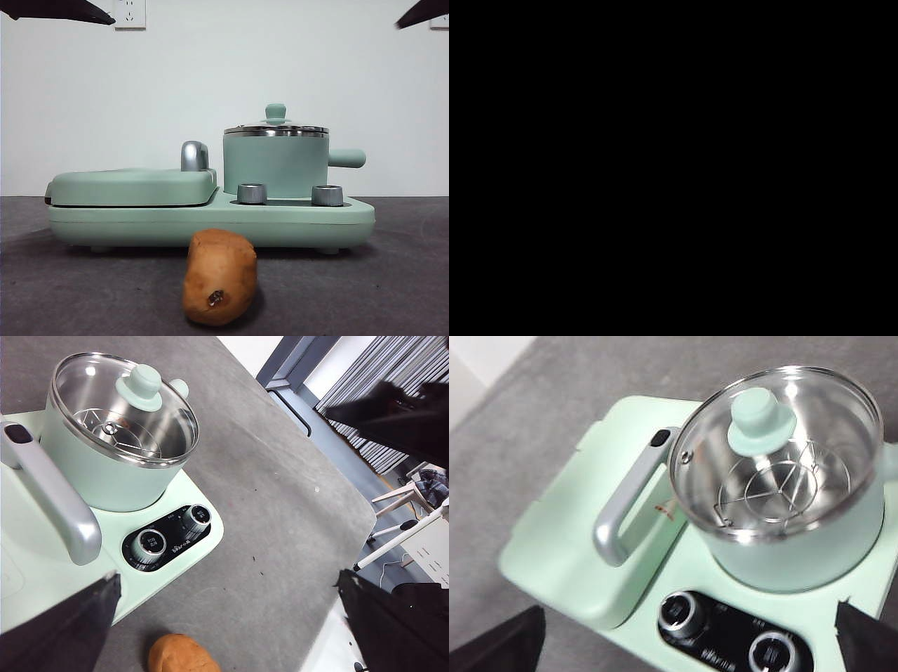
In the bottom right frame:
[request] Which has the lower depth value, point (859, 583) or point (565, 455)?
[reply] Point (859, 583).
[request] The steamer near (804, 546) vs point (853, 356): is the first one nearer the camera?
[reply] Yes.
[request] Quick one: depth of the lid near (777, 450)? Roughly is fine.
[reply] 30 centimeters.
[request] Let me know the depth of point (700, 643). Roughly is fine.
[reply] 34 centimeters.
